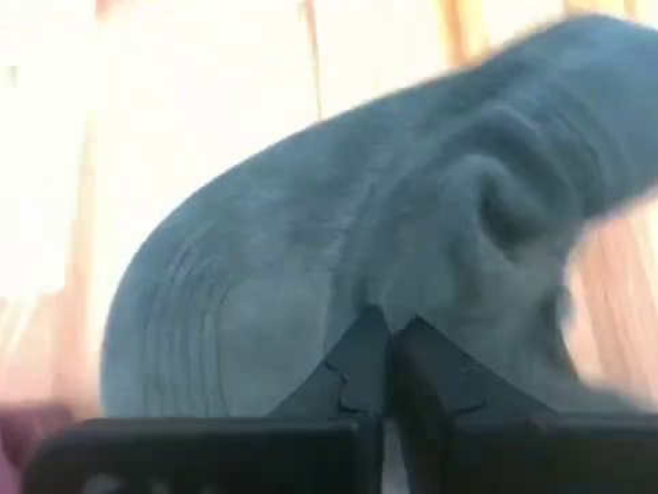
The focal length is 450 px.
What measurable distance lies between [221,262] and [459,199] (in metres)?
0.071

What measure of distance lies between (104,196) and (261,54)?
4.58 inches

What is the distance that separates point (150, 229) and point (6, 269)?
8.1 centimetres

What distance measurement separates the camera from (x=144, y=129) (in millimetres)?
250

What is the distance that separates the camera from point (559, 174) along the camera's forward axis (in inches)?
5.23

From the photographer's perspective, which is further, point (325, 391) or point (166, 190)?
point (166, 190)

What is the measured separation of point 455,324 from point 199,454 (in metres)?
0.093

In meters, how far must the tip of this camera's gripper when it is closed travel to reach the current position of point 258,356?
0.039

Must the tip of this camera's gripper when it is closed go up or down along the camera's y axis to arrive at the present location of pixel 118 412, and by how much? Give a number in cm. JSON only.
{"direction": "down", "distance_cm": 2.7}

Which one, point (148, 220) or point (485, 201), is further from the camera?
point (148, 220)

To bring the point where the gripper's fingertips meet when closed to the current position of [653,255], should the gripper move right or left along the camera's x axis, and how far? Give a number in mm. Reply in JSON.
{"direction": "right", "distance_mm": 127}

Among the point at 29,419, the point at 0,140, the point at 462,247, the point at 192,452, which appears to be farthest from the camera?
the point at 0,140

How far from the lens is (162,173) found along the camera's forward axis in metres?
0.239

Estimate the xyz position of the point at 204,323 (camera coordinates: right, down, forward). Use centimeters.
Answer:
(-3.5, 2.2, 12.8)

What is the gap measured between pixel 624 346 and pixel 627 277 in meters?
0.030

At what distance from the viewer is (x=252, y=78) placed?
0.819ft

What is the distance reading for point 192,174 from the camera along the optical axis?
0.774 ft

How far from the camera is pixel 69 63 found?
0.900 ft

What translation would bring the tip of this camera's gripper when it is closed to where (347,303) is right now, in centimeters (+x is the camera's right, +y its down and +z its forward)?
(-1.0, -0.4, 1.2)

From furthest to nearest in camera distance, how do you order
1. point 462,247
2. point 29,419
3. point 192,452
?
point 29,419 > point 462,247 > point 192,452

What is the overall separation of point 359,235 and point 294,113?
13.4 centimetres

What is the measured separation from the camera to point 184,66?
0.259 metres

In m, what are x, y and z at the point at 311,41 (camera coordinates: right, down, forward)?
(-0.009, -0.115, 0.251)

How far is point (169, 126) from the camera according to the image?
0.813 ft

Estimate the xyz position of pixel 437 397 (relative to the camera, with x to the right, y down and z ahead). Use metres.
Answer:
(0.016, 0.022, 0.065)

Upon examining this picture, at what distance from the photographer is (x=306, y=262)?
0.129 metres

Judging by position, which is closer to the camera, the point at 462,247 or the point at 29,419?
the point at 462,247
